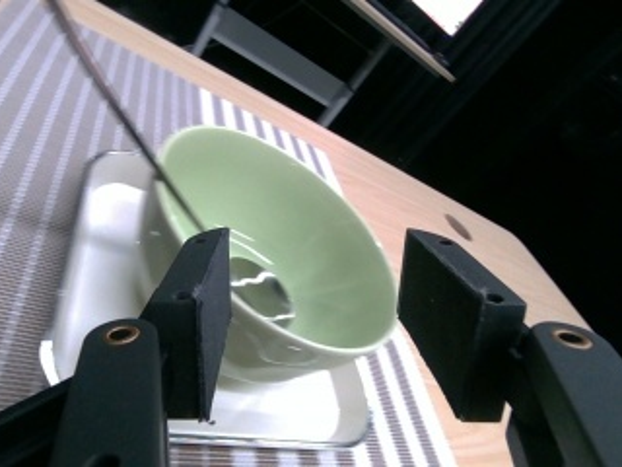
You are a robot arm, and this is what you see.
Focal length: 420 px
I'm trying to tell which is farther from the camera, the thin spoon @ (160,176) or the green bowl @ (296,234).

the green bowl

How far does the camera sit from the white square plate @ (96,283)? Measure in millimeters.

179 mm

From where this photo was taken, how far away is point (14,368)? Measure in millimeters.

138 mm

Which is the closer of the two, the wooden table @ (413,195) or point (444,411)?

point (444,411)

